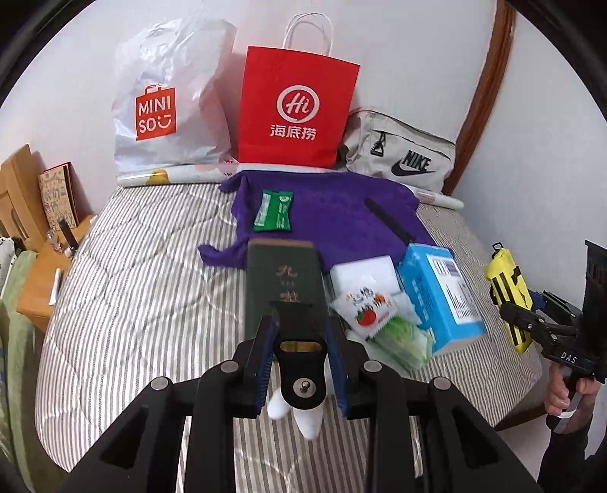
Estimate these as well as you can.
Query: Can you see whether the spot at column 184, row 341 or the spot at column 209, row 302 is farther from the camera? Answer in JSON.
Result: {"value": "spot at column 209, row 302"}
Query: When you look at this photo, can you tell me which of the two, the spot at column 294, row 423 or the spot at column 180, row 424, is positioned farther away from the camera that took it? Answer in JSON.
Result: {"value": "spot at column 294, row 423"}
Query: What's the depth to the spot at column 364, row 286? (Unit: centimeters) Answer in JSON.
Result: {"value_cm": 27.2}
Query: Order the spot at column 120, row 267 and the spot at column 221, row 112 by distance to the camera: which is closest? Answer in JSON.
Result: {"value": "spot at column 120, row 267"}
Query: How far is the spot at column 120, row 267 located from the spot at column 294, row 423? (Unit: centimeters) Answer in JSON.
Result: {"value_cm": 30.1}
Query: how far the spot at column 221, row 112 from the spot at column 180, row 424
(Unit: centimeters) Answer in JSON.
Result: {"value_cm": 49.2}
